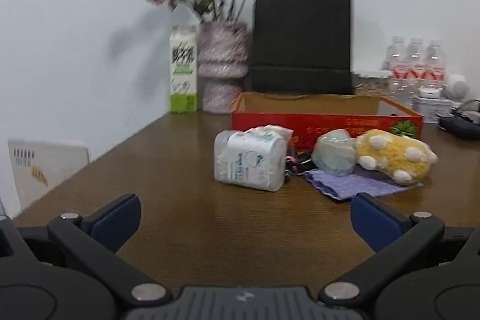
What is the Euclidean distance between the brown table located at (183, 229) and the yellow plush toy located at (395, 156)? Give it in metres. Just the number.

0.274

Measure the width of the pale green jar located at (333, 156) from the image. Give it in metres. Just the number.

0.059

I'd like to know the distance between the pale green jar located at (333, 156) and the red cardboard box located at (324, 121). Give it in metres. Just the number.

0.103

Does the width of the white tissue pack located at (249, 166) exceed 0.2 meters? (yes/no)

No.

